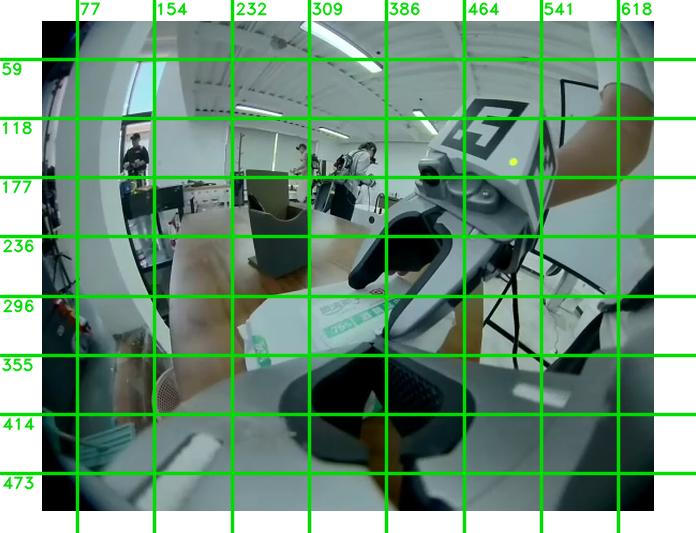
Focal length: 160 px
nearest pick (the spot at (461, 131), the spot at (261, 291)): spot at (461, 131)
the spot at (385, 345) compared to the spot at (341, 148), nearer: spot at (385, 345)
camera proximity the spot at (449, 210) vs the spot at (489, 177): spot at (489, 177)
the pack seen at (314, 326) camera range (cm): 11.3
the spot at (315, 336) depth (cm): 10.5
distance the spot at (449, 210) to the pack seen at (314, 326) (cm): 13.7
